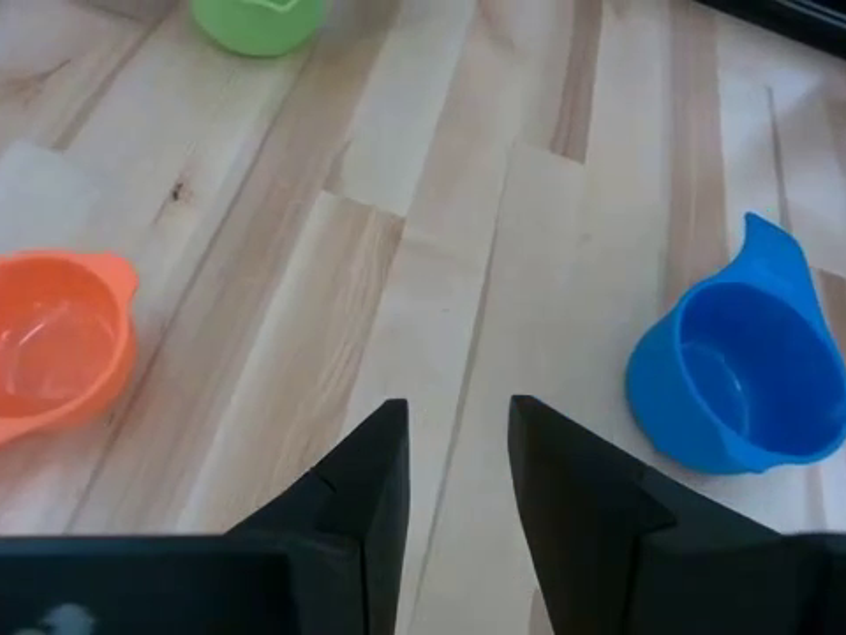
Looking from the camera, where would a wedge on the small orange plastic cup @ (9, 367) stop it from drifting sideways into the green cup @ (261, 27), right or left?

Right.

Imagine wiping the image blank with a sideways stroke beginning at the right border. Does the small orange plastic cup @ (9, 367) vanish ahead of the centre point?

No.

